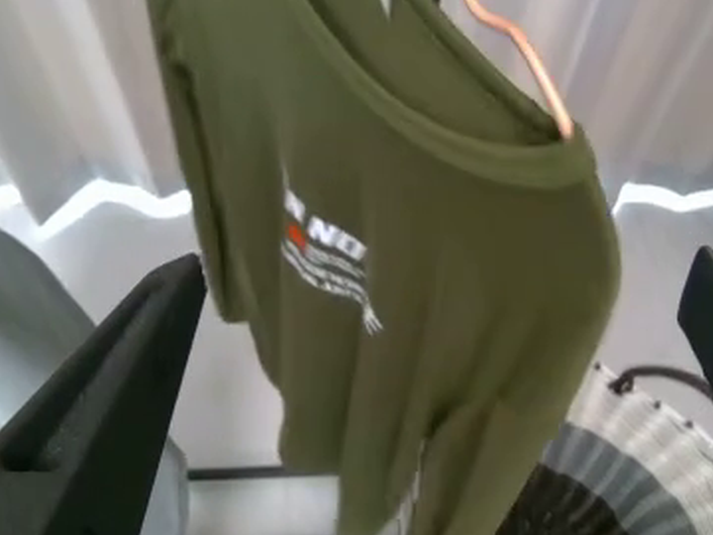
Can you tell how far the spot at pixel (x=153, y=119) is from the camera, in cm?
Looks like 118.4 cm.
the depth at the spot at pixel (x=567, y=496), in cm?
The spot at pixel (x=567, y=496) sits about 94.8 cm away.
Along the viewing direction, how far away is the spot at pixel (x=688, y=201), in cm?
150.2 cm or so.
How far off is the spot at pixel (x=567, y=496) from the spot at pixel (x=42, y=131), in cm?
~110.3 cm
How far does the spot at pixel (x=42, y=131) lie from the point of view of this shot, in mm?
1208 mm or so.
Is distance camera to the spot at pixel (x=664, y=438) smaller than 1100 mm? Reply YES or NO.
YES.
